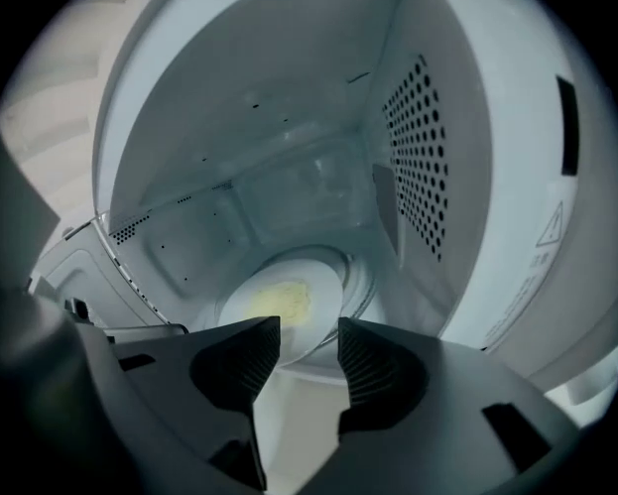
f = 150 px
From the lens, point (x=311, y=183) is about 0.278 metres away.
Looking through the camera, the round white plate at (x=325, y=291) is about 0.162 metres away.
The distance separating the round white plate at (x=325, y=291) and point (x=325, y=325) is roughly 0.040 metres.
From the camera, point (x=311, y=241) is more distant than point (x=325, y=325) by 0.174 metres.
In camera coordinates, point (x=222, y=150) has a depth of 0.159 metres.
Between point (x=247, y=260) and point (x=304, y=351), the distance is 0.245 metres.
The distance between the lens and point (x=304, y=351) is 0.121 metres.
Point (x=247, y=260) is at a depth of 0.317 metres.
